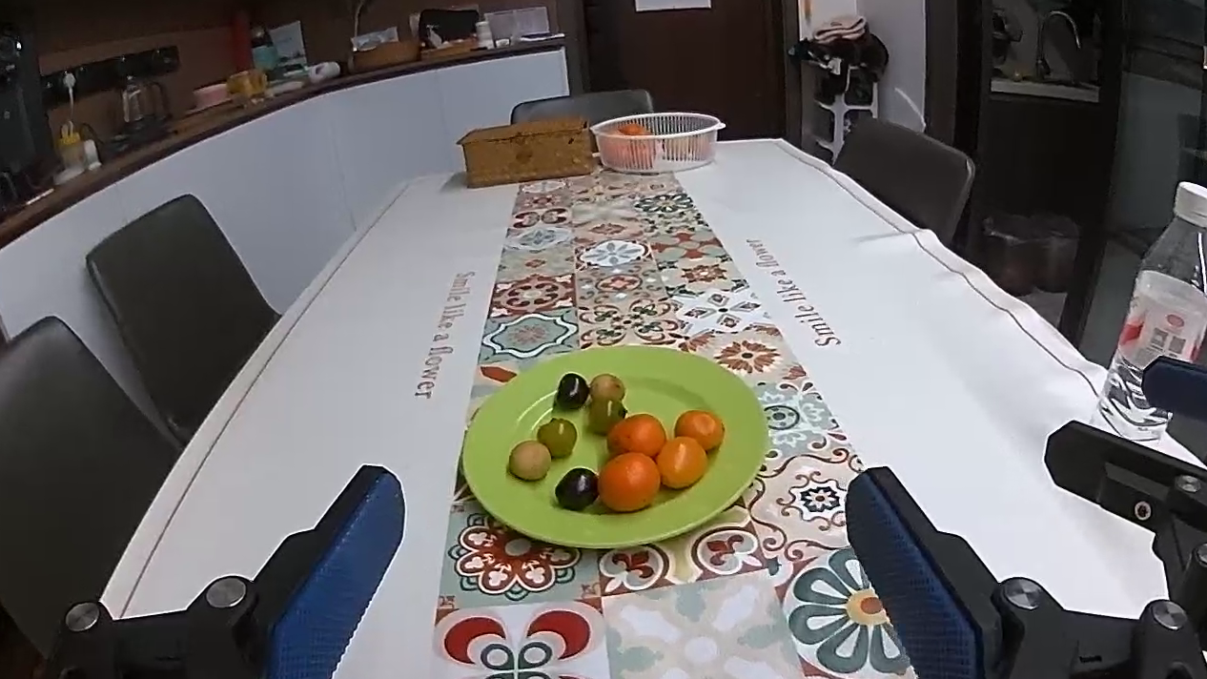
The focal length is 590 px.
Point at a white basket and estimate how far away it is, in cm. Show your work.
Location: (681, 142)
Endpoints: (596, 143), (715, 143)
Span in pixels = 715 - 596 = 119 px
Actual span ~ 23.4 cm
Depth = focal length * actual span / span in pixels = 590 * 23.4 / 119 = 116.0 cm
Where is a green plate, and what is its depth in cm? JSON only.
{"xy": [670, 383], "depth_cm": 47.8}
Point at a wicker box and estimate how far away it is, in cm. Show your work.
Location: (554, 146)
Endpoints: (465, 158), (590, 144)
Span in pixels = sqrt((590 - 465)**2 + (158 - 144)**2) = 126 px
Actual span ~ 25.2 cm
Depth = focal length * actual span / span in pixels = 590 * 25.2 / 126 = 118.0 cm
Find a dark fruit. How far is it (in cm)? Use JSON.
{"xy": [581, 486], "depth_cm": 36.4}
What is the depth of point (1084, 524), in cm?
29.3
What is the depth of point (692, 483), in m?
0.38
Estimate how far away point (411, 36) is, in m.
2.04
